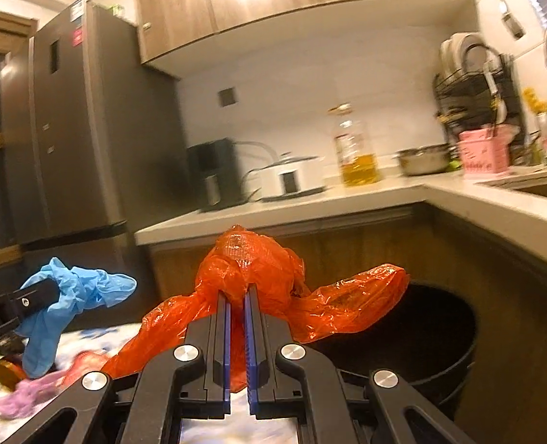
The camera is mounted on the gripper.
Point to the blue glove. (79, 288)
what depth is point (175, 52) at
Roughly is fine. ~1.10 m
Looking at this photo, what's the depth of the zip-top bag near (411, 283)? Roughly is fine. I don't see any zip-top bag in this image.
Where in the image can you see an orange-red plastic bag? (253, 262)
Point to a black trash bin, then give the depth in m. (431, 341), 0.35 m
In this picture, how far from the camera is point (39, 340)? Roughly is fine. ~0.14 m
